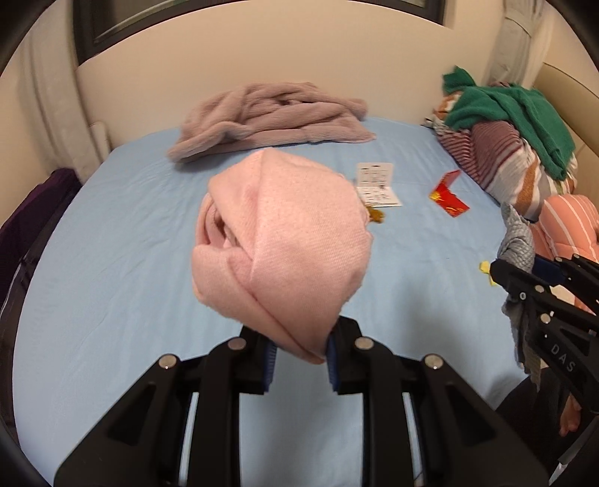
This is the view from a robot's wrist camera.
Query: Looking at this photo, is the blue bed sheet located at (112, 262) or pixel (324, 236) farther from where the picture was taken?
Result: the blue bed sheet located at (112, 262)
Query: Looking at this photo, is pixel (185, 141) or the bunched pink knit cloth located at (285, 247) farther from where the picture was taken?
Result: pixel (185, 141)
Query: Looking at this photo, is pixel (333, 69) or pixel (257, 166) farther from where the picture was taken?
Result: pixel (333, 69)
Query: Looking at this photo, is pixel (248, 96) or pixel (444, 279) farther from where the picture was taken?
Result: pixel (248, 96)
